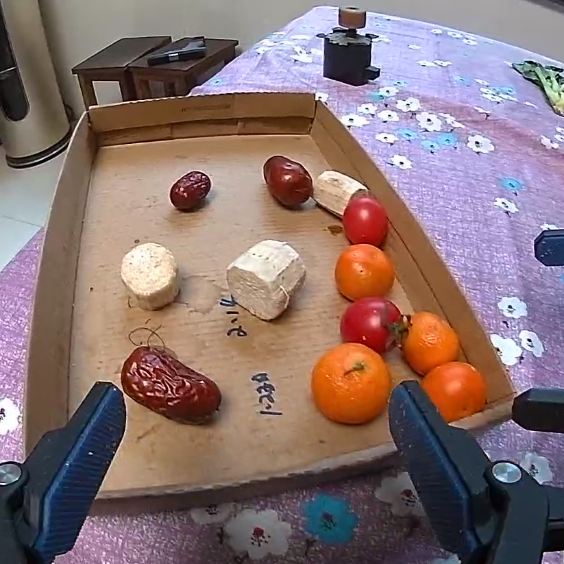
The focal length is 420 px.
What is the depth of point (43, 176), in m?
1.721
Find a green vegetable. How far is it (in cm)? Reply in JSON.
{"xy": [560, 92], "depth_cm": 44.0}
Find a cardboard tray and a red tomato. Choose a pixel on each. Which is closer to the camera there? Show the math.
Cardboard tray: pixel (123, 164), depth ≈ 32.1 cm
Red tomato: pixel (370, 321), depth ≈ 19.3 cm
Depths: 19.3 < 32.1
Answer: red tomato
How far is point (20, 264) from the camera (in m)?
0.267
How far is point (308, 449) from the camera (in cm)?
17.7
